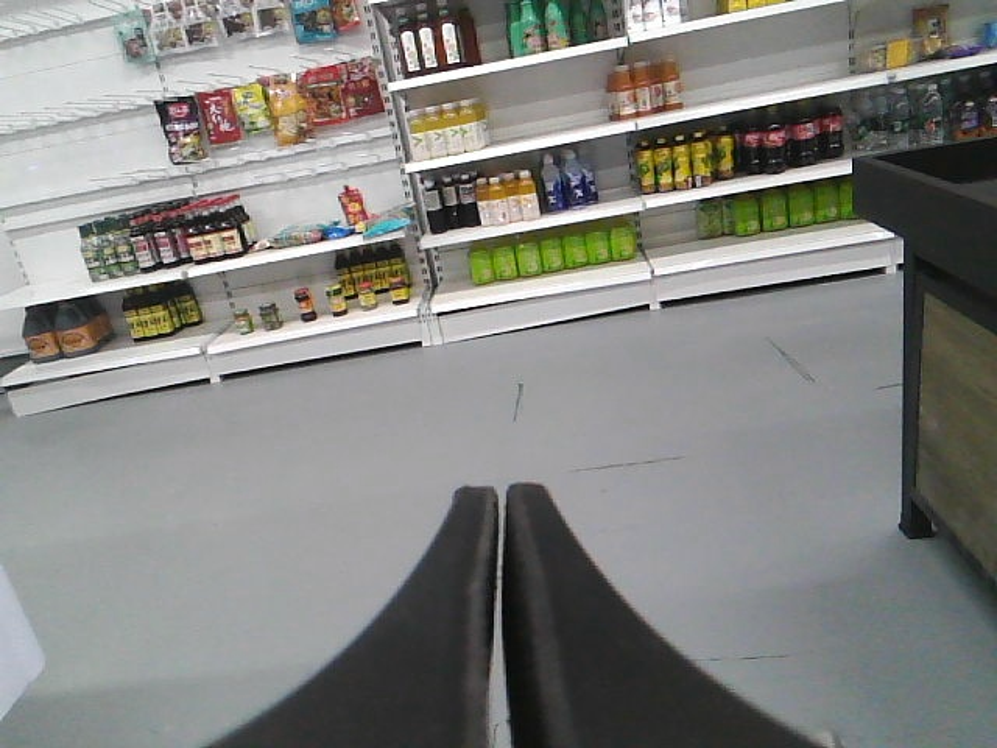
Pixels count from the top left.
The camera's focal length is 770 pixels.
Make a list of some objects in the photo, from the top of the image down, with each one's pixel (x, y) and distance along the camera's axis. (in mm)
white shelf: [614, 44]; 2765 mm
snack bag: [179, 120]; 3129 mm
white shelf: [609, 128]; 2888 mm
green jar: [826, 192]; 3038 mm
white shelf: [675, 197]; 2923 mm
green jar: [801, 198]; 3053 mm
white shelf: [611, 208]; 2961 mm
green jar: [775, 209]; 3077 mm
green jar: [746, 214]; 3095 mm
green jar: [622, 239]; 3118 mm
green jar: [597, 242]; 3123 mm
green jar: [574, 245]; 3130 mm
green jar: [503, 257]; 3151 mm
green jar: [552, 257]; 3151 mm
green jar: [528, 261]; 3152 mm
green jar: [480, 264]; 3169 mm
white shelf: [458, 293]; 3171 mm

